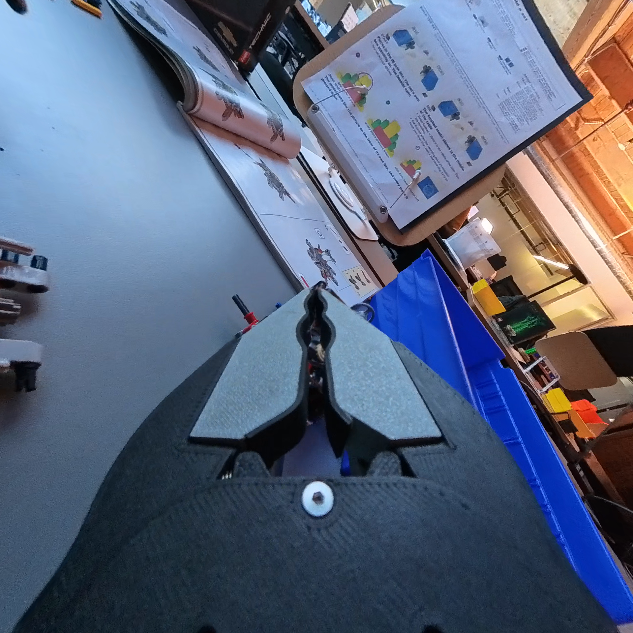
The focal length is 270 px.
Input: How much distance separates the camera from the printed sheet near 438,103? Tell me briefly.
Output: Roughly 43.5 centimeters.
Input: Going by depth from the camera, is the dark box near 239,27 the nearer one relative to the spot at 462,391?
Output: No
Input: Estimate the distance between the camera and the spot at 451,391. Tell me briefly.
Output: 7.7 centimeters from the camera.
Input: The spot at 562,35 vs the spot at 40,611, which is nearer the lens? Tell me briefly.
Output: The spot at 40,611 is the nearer one.
